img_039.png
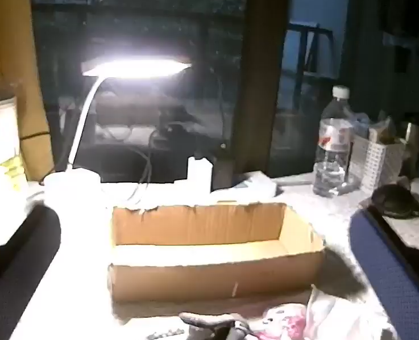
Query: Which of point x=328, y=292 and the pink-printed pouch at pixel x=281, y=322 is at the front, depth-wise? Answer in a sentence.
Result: Pretty sure it's the pink-printed pouch at pixel x=281, y=322.
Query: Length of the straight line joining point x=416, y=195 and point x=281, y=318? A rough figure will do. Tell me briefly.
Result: About 0.49 m.
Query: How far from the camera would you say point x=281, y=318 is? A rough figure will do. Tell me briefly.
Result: Roughly 0.34 m.
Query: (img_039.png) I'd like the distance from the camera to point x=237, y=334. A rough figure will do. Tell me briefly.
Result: Somewhere near 0.29 m.
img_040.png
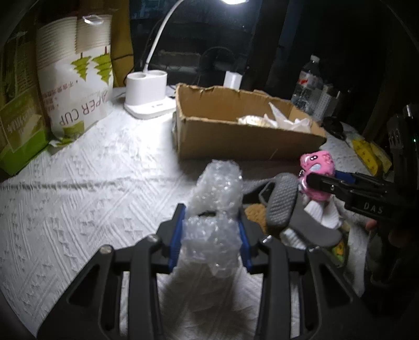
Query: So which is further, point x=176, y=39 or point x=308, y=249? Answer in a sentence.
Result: It's point x=176, y=39.
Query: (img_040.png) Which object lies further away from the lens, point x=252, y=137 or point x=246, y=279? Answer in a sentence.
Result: It's point x=252, y=137.
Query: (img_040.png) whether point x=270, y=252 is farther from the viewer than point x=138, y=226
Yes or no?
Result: No.
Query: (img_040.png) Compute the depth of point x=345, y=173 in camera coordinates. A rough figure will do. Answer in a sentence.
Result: The depth is 0.16 m.
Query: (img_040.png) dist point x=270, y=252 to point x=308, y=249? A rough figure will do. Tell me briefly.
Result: About 0.02 m.
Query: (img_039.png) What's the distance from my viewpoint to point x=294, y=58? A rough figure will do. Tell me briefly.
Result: Depth: 0.75 m.
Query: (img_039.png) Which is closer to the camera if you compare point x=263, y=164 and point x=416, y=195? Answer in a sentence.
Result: Pretty sure it's point x=416, y=195.
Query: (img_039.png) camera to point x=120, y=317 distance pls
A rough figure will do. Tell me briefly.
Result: About 0.36 m.
